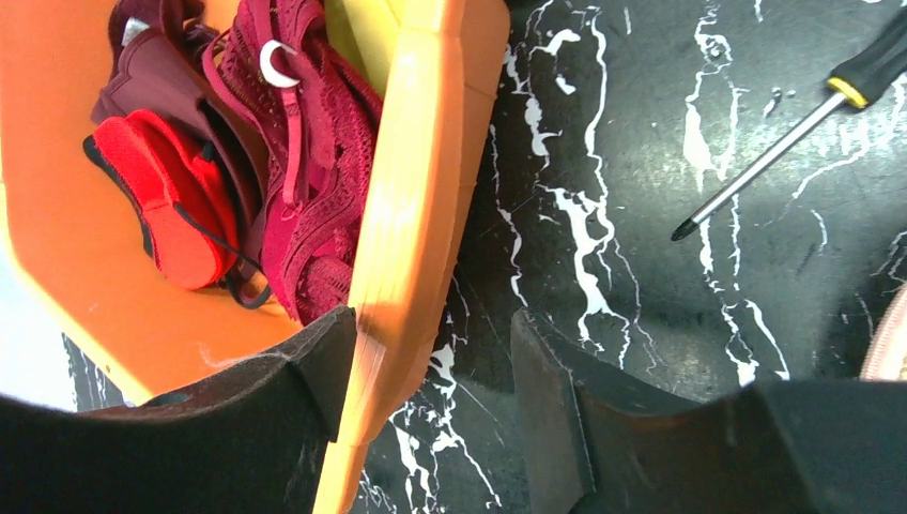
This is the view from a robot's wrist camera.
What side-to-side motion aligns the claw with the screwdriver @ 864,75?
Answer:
Right: 14.2 cm
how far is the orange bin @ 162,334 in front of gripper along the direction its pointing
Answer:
7.4 cm
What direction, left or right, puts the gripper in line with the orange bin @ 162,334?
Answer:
Left
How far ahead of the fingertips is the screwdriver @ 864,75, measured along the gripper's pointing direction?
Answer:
5.7 cm
